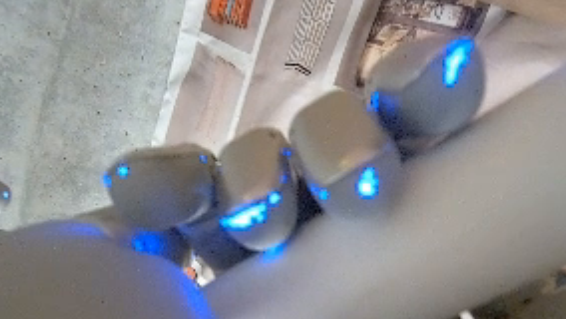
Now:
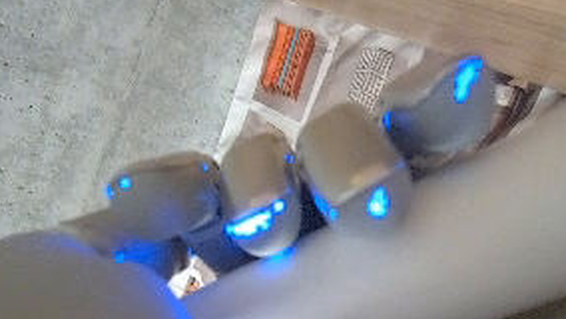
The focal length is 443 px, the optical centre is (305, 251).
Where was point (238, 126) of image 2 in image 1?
[187, 61]
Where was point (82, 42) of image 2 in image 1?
out of view
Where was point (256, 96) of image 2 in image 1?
[203, 28]
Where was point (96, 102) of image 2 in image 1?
[29, 41]
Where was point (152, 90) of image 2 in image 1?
[90, 25]
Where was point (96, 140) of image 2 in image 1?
[34, 83]
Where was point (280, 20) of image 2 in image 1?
out of view
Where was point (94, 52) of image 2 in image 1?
out of view
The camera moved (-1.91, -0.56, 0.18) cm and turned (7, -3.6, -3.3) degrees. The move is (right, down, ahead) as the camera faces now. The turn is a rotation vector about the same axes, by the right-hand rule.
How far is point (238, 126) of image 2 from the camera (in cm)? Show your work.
In image 1: (187, 61)
Lens distortion: small, but non-square pixels can throw off triangulation
Depth by eye ~ 89.5 cm
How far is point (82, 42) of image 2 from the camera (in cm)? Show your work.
In image 1: out of view, so can't triangulate
Depth by eye ~ 73.9 cm
